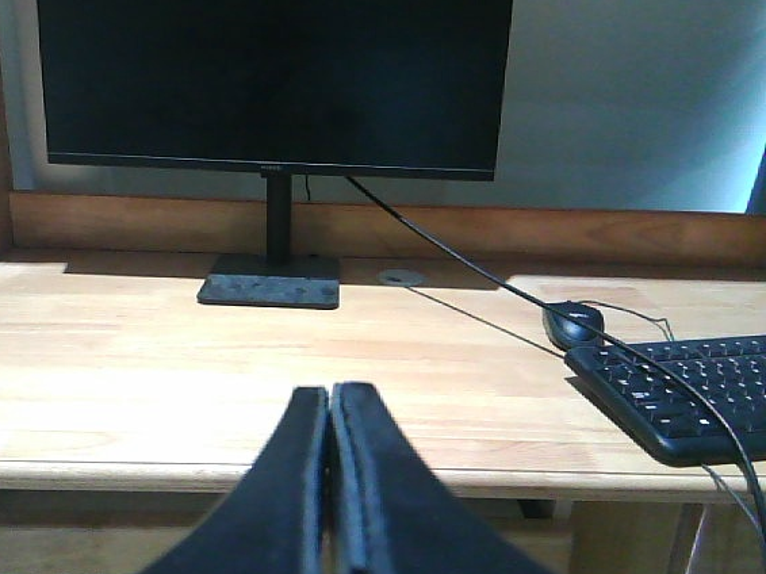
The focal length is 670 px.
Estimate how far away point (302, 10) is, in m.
0.781
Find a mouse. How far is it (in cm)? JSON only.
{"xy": [571, 328], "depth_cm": 75.5}
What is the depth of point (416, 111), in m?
0.824
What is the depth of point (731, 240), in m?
1.066
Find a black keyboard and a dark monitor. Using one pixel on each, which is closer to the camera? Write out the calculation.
Black keyboard: at (685, 395), depth: about 60.0 cm
Dark monitor: at (272, 64), depth: about 79.8 cm
Comparison: 60.0 < 79.8
Closer: black keyboard
